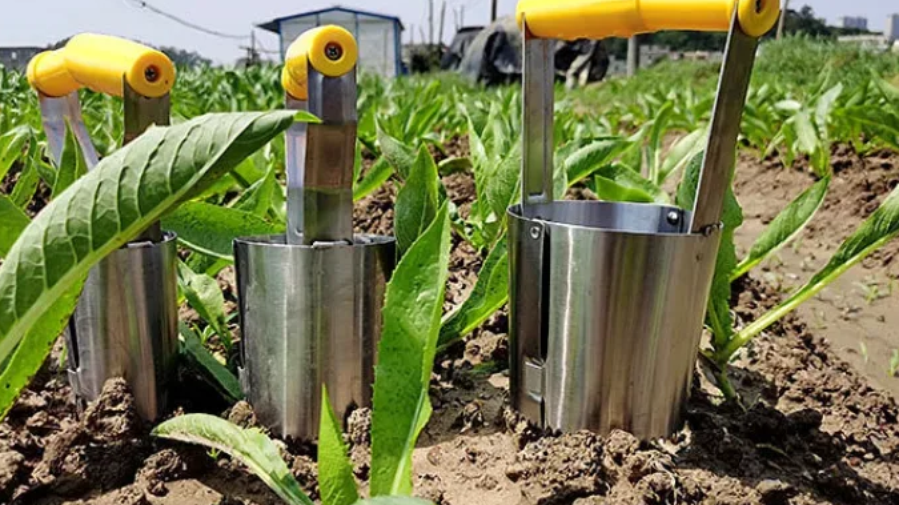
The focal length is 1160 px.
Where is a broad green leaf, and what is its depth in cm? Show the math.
Location: (408, 359)
Endpoints: (384, 495), (442, 209)
Size in pixels = sqrt((442 - 384)^2 + (495 - 209)^2) = 292 px
Actual size ≈ 11.5 cm
Depth = focal length * actual size / size in pixels = 1160 * 11.5 / 292 = 45.7 cm
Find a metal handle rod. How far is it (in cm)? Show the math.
Location: (725, 128)
Endpoints: (703, 229), (735, 11)
Size in pixels = sqrt((735 - 703)^2 + (229 - 11)^2) = 220 px
Actual size ≈ 9.5 cm
Depth = focal length * actual size / size in pixels = 1160 * 9.5 / 220 = 50.1 cm
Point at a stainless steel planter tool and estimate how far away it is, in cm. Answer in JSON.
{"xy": [619, 252], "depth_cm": 51.3}
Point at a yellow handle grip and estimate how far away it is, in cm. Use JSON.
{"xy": [651, 5], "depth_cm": 49.1}
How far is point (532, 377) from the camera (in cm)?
55.7
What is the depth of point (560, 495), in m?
0.50
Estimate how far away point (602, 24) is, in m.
0.51
